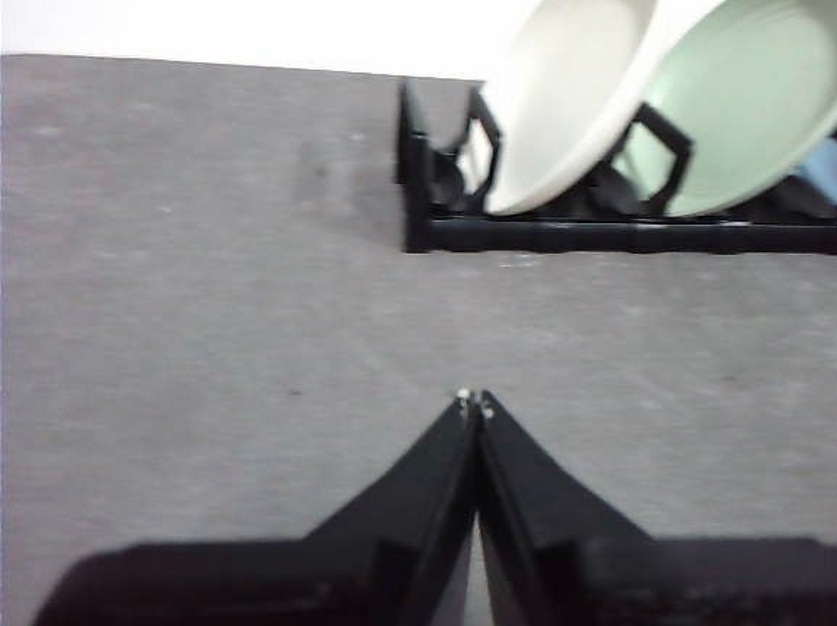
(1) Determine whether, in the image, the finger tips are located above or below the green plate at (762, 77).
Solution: below
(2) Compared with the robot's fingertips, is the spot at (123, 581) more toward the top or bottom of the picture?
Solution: bottom
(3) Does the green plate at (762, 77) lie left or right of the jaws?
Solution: right
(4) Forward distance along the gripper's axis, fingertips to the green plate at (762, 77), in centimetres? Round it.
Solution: 38 centimetres
